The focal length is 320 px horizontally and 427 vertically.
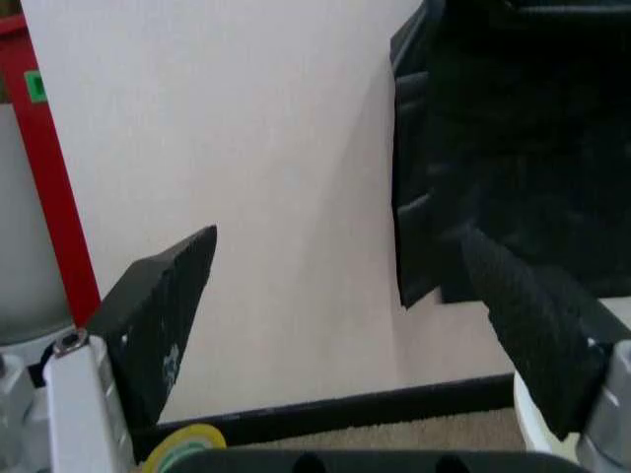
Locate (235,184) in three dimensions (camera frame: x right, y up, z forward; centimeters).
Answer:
(-12.2, 6.1, 48.2)

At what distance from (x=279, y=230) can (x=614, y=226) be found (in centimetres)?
47.8

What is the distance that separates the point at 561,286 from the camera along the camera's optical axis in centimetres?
8.3

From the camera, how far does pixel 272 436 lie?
1.911 ft

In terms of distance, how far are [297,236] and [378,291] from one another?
0.152 meters

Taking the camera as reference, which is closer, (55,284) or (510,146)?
(510,146)

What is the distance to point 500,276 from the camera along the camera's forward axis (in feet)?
0.313

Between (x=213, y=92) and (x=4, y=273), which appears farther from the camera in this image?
(x=4, y=273)

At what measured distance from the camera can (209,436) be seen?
18.70 inches

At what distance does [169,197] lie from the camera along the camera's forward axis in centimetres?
48.4

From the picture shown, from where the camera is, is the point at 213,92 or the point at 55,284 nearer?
the point at 213,92

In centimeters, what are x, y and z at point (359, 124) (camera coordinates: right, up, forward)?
(6.4, 12.5, 46.9)

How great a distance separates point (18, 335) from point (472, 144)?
99.6 centimetres

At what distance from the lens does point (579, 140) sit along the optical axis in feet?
1.392

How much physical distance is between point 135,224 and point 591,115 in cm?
65.1

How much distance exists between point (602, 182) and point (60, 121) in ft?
2.501

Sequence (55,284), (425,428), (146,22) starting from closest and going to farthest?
(146,22), (425,428), (55,284)

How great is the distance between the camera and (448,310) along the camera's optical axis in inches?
21.42

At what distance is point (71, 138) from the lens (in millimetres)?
460

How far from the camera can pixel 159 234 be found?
496mm

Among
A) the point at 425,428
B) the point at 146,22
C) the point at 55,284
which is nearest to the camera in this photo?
the point at 146,22

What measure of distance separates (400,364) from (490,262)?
50.2 centimetres

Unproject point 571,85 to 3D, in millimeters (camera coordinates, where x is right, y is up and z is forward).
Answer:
(329, 148, 409)
